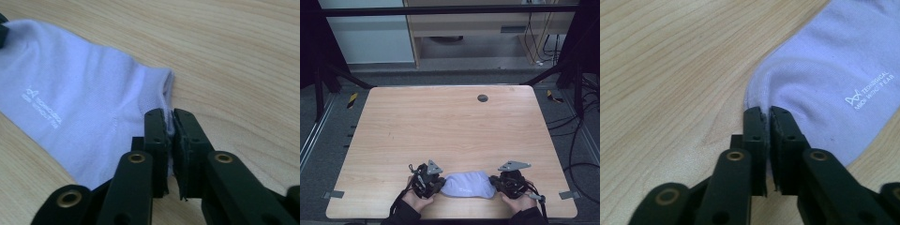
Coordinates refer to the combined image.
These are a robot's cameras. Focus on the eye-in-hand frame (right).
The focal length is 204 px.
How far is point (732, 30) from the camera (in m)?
0.15
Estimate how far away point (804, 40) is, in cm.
13.7
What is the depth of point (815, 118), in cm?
10.8
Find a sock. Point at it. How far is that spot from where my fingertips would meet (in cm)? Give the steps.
Where the fingertips would meet: pixel (761, 126), depth ≈ 11.4 cm
Sock: pixel (846, 70), depth ≈ 12.7 cm
Forward = object depth - fingertip depth = 12.7 - 11.4 = 1.3 cm
Right of the fingertips ≈ 5.4 cm
Down from the fingertips ≈ -3.4 cm
Total distance = sqrt(forward^2 + right^2 + down^2) = sqrt(1.3^2 + 5.4^2 + (-3.4)^2) = 6.5 cm
